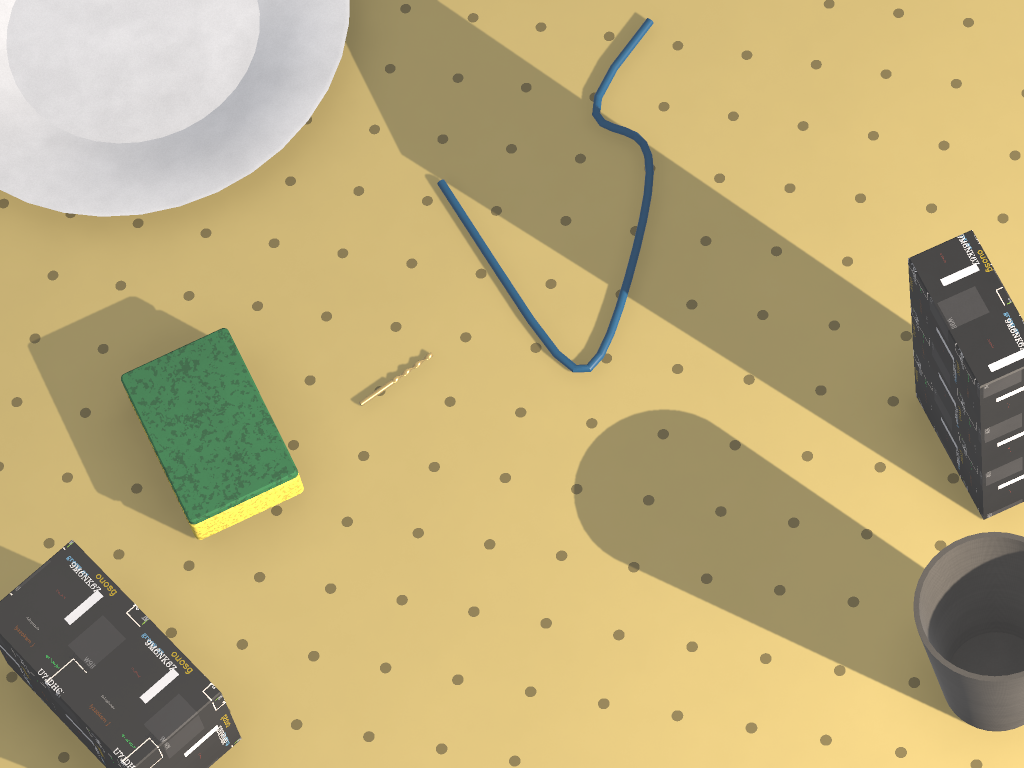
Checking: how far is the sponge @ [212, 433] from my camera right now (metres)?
2.59 m.
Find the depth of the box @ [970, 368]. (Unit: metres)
2.40 m.
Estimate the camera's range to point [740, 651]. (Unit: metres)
2.53 m.
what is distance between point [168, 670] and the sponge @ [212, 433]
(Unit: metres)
0.17 m.
